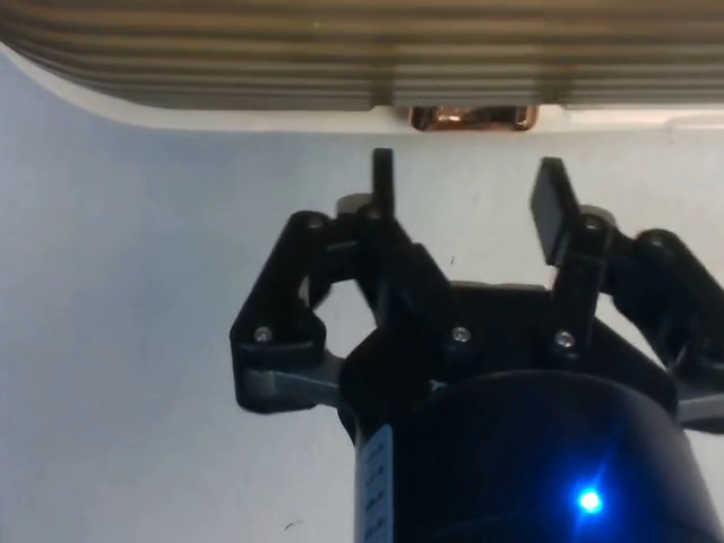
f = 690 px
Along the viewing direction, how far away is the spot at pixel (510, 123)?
Roughly 14.9 inches

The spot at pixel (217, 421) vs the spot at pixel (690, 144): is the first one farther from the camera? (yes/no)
Yes

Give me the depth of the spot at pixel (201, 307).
Roughly 17.4 inches

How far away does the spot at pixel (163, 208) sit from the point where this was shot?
Roughly 16.2 inches

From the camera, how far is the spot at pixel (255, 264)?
Roughly 16.9 inches

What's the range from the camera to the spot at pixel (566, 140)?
Roughly 15.6 inches

